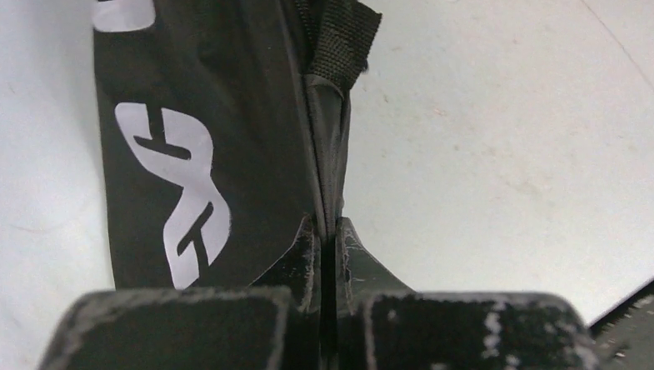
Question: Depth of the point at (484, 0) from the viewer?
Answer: 253 millimetres from the camera.

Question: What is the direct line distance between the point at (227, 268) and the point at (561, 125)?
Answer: My estimate is 258 millimetres.

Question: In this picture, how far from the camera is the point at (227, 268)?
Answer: The depth is 249 millimetres.

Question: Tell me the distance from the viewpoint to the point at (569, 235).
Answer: Its depth is about 251 millimetres.

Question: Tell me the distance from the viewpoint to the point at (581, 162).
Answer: About 249 millimetres from the camera.

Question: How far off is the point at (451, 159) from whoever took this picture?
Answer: The depth is 257 millimetres.

